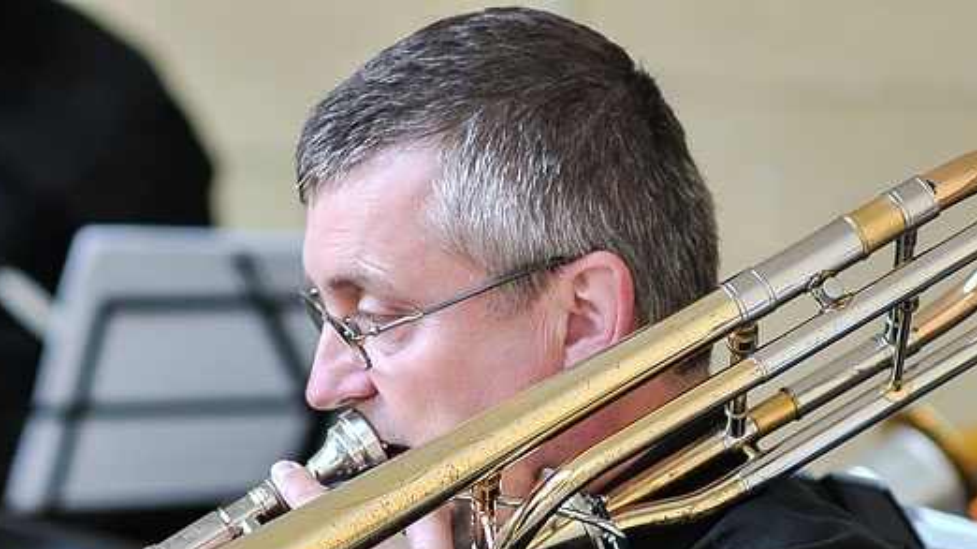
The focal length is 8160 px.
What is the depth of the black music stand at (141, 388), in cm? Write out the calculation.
Opposite edges: (21, 432), (313, 432)
Physical size ≈ 20.7 cm
Apparent size = 313 − 21 = 292 px
Distance from the camera = focal length × physical size ÷ apparent size = 8160 × 20.7 ÷ 292 = 578.5 cm
